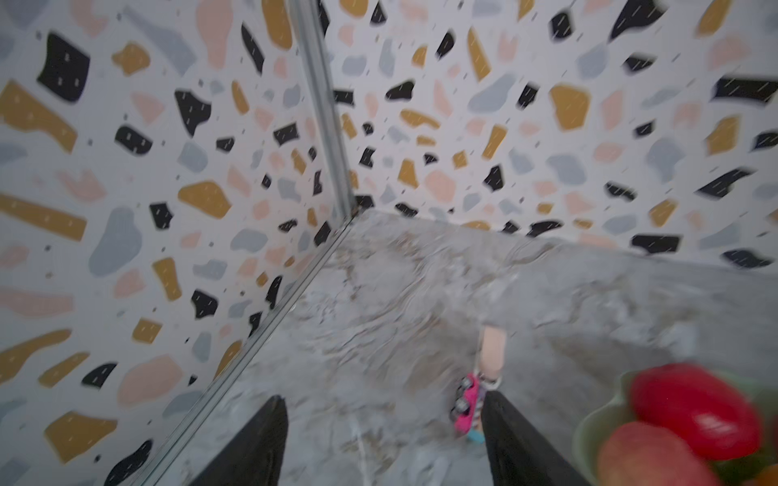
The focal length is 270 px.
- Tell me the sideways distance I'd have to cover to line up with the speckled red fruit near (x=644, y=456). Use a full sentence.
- The sideways correction needed to align the end effector with the speckled red fruit near (x=644, y=456) is 160 mm right.
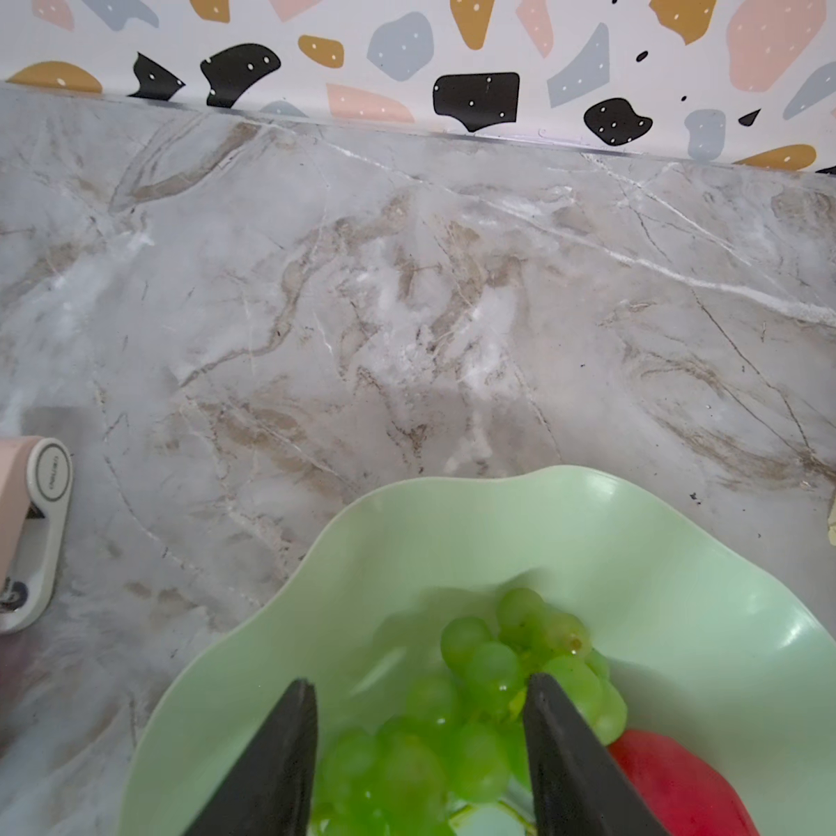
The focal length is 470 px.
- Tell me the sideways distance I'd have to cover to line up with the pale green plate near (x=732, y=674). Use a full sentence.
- The sideways correction needed to align the end effector with the pale green plate near (x=732, y=674) is 105 mm right.
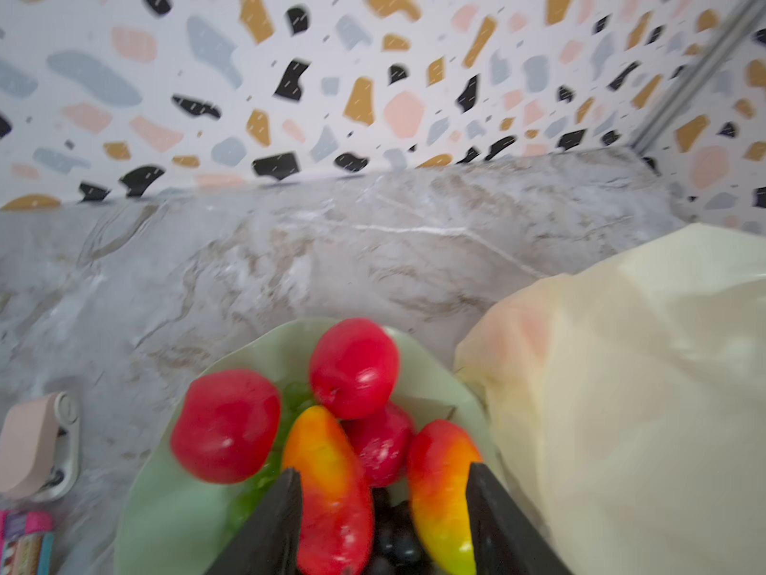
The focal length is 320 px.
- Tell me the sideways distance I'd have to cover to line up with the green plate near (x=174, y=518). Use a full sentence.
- The sideways correction needed to align the end effector with the green plate near (x=174, y=518) is 121 mm left.
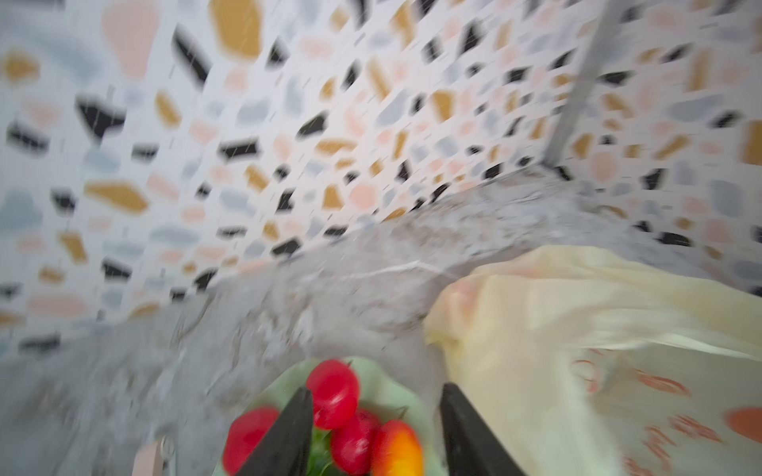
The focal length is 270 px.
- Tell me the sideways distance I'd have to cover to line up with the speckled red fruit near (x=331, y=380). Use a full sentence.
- The sideways correction needed to align the end effector with the speckled red fruit near (x=331, y=380) is 45 mm left.
